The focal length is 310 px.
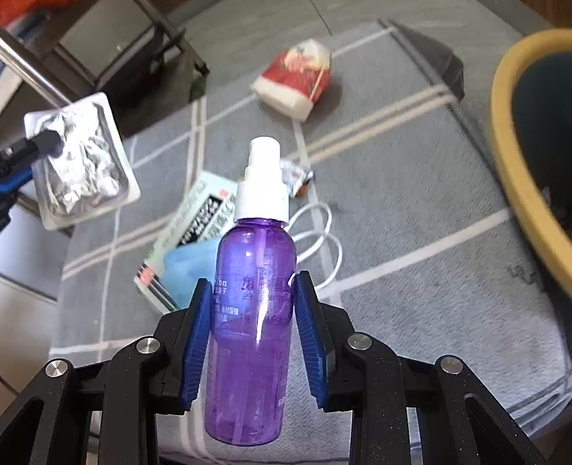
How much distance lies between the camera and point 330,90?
0.285 m

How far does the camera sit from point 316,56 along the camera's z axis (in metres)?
0.267

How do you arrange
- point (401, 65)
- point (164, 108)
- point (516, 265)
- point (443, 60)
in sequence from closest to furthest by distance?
point (516, 265)
point (401, 65)
point (443, 60)
point (164, 108)

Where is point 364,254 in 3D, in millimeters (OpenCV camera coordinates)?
(52, 15, 204)

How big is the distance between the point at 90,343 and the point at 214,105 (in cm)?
32.4

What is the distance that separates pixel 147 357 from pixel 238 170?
0.794 ft

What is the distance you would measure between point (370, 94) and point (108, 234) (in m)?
0.339

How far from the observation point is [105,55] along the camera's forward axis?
2.933ft

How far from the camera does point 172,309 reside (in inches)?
9.09

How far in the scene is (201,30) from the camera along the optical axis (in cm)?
114.4

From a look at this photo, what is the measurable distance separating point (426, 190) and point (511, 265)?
0.080 m

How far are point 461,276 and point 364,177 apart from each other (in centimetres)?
10.4

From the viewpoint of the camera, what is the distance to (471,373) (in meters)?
0.068

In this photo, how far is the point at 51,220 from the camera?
0.506 feet

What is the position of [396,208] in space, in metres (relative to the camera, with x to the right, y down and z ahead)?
(0.077, -0.015, 0.208)

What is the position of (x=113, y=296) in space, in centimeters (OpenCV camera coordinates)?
(-18.2, 7.2, 29.4)

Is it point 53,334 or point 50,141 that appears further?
point 53,334

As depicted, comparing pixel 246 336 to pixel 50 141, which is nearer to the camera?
pixel 246 336

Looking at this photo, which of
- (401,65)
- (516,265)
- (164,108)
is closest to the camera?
(516,265)

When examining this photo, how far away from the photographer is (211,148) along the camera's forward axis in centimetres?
33.0

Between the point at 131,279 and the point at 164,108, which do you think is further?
the point at 164,108

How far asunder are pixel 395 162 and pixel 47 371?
237 millimetres

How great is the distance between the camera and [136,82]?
2.404ft
